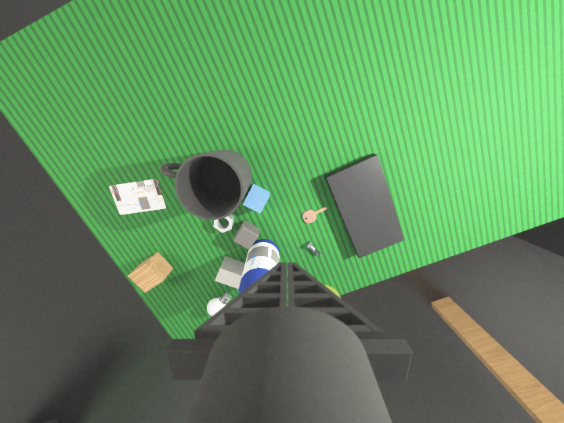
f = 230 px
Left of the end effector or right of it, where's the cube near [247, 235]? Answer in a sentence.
To reach the cube near [247, 235], the hand has to go left.
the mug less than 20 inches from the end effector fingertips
yes
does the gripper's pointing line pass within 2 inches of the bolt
no
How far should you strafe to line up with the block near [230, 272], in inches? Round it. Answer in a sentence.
The side-to-side move that centers the gripper on the block near [230, 272] is 4 inches to the left.
